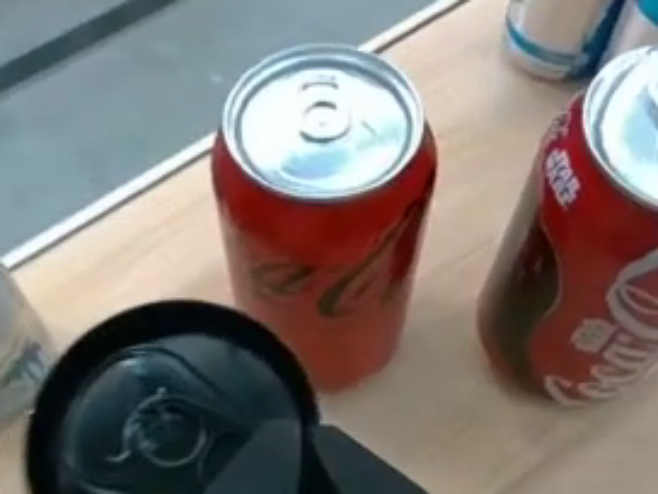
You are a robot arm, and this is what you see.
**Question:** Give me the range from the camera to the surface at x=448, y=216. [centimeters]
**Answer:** 35.0

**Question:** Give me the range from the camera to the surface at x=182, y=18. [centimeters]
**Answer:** 170.2

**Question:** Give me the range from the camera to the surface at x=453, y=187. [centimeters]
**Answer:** 35.8

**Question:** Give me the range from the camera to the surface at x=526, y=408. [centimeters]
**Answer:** 30.3

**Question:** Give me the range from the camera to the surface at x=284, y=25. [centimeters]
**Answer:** 168.4

